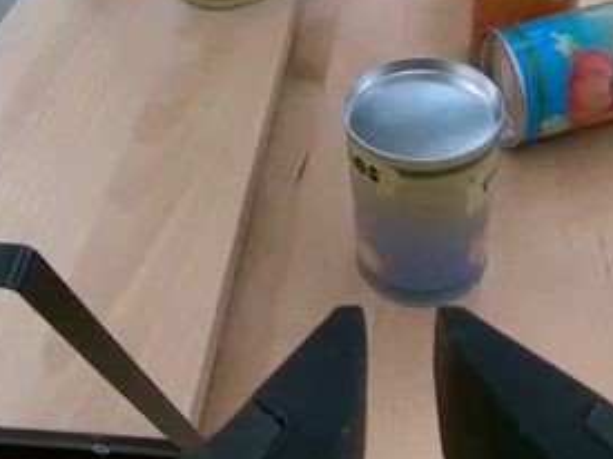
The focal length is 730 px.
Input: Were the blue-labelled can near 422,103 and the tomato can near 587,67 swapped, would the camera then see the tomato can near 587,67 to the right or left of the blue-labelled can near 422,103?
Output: left
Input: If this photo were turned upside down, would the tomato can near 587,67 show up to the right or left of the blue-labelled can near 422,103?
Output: left
